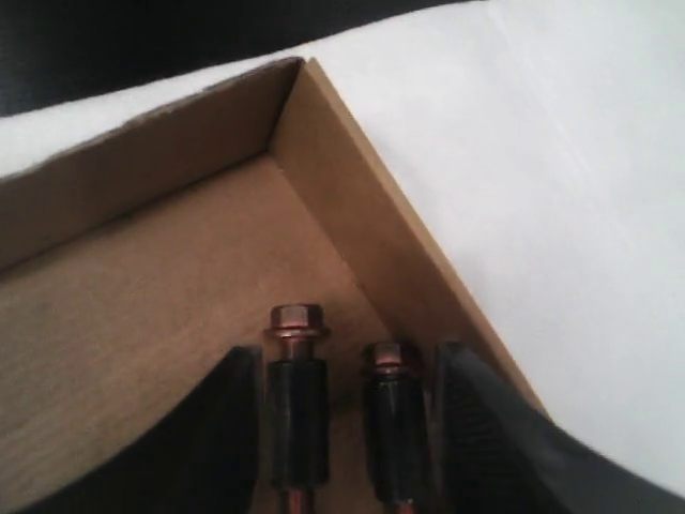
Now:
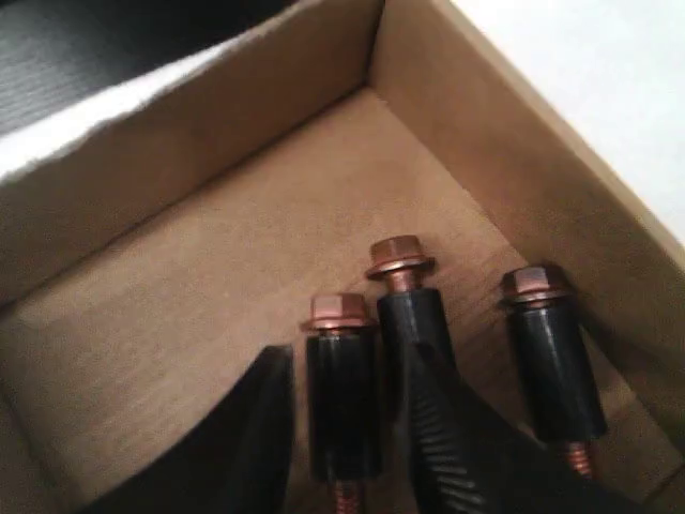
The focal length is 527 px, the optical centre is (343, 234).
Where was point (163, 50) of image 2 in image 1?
[67, 88]
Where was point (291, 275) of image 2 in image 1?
[171, 329]
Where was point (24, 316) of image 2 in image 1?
out of view
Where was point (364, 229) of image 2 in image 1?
[248, 290]
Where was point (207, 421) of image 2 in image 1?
on the gripper
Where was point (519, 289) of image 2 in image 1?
[377, 361]
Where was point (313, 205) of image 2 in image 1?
[201, 261]
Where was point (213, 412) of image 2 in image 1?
on the gripper
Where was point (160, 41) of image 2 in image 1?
[65, 78]
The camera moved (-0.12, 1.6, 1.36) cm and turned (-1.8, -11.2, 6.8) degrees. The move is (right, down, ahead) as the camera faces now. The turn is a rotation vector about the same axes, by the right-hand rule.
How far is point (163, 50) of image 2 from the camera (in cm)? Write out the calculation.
Match in image 1: (67, 88)
Lens distortion: small
With the camera's turn undone = (67, 88) rotated by (1.8, 11.2, -6.8) degrees = (171, 108)
Shift in y = 108 - 50 = 58 px
Pixels from centre = 108 - 234 = -126 px
Depth = (focal length * move down - pixels from centre * move ahead) / shift = (527 * 1.6 - (-126) * 1.36) / 58 = (843.2 - (-171.36)) / 58 = 1014.56 / 58 = 17.5 cm
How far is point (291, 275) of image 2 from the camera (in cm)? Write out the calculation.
Match in image 1: (171, 329)
Lens distortion: small
With the camera's turn undone = (171, 329) rotated by (1.8, 11.2, -6.8) degrees = (291, 321)
Shift in y = 321 - 275 = 46 px
Pixels from centre = 321 - 234 = 87 px
Depth = (focal length * move down - pixels from centre * move ahead) / shift = (527 * 1.6 - 87 * 1.36) / 46 = (843.2 - 118.32) / 46 = 724.88 / 46 = 15.8 cm
